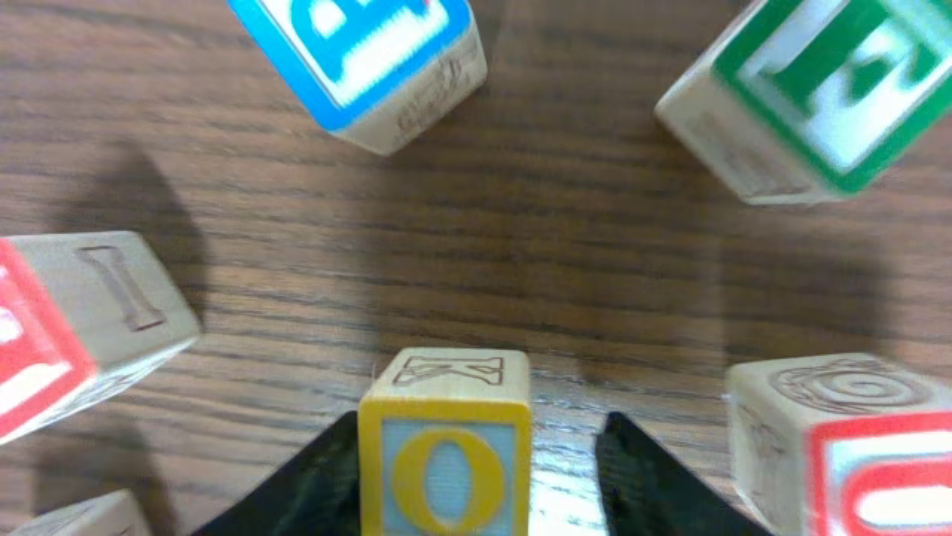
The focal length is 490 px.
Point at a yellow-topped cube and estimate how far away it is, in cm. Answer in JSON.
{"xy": [444, 404], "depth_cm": 7.9}
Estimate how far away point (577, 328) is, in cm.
10.7
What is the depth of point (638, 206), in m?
0.103
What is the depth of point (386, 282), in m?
0.109
